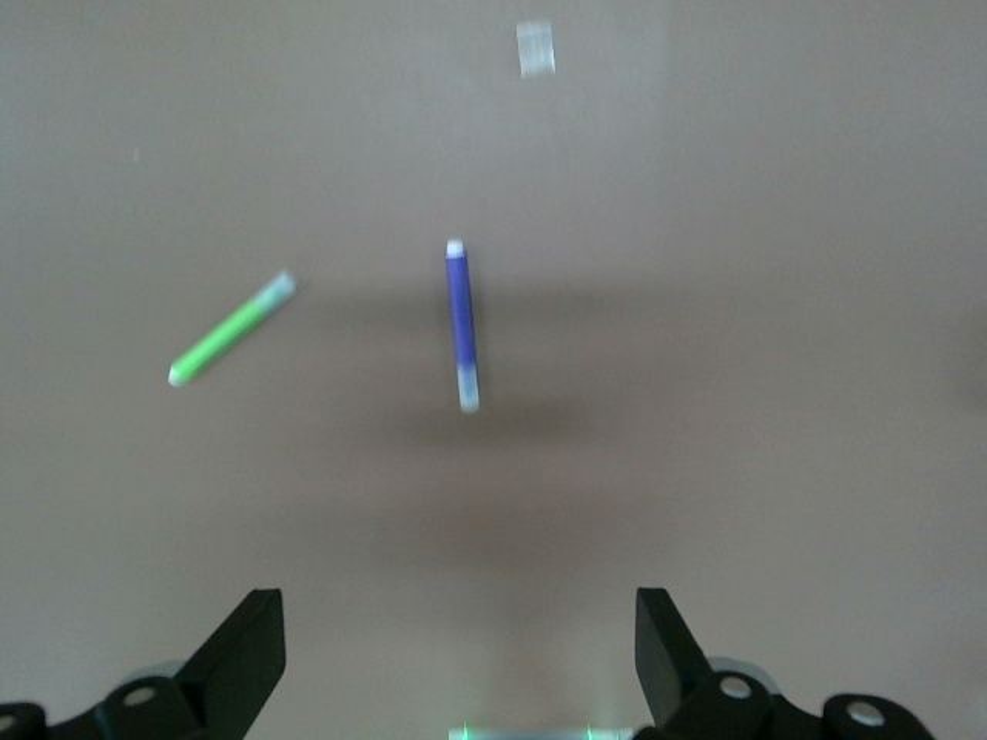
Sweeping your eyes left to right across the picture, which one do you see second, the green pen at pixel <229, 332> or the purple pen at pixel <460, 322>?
the purple pen

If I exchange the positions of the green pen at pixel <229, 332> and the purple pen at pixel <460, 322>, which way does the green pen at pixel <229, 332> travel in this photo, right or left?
right

